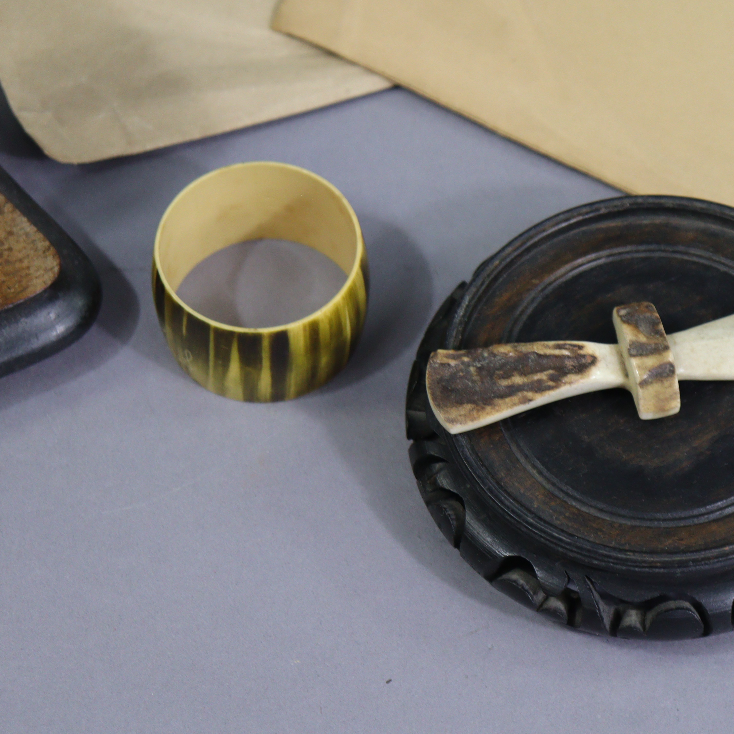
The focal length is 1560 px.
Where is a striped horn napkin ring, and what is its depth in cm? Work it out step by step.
Location: (249, 221)
Edges: (252, 165), (268, 401)
Apparent span = √((268 - 252)² + (401 - 165)²) = 237 px
Real span ≈ 7.0 cm
Distance from the camera = focal length · real span / apparent span = 1560 · 7.0 / 237 = 46.1 cm
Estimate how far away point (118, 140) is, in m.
0.521
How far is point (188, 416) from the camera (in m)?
0.477
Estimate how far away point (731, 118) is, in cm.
52.8
